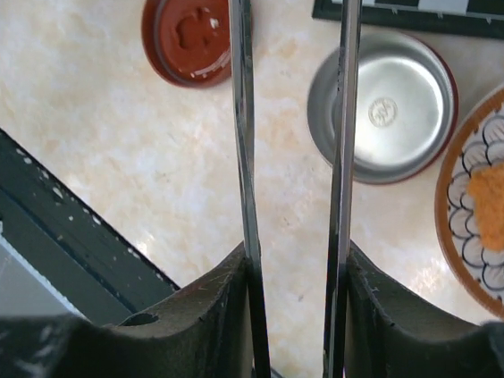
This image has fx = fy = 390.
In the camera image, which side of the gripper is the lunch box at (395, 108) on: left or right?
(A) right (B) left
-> A
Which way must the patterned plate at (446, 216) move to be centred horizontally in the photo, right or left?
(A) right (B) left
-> B
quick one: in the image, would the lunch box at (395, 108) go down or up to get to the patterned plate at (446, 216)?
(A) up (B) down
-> B
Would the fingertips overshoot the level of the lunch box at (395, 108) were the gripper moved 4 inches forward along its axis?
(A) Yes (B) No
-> B
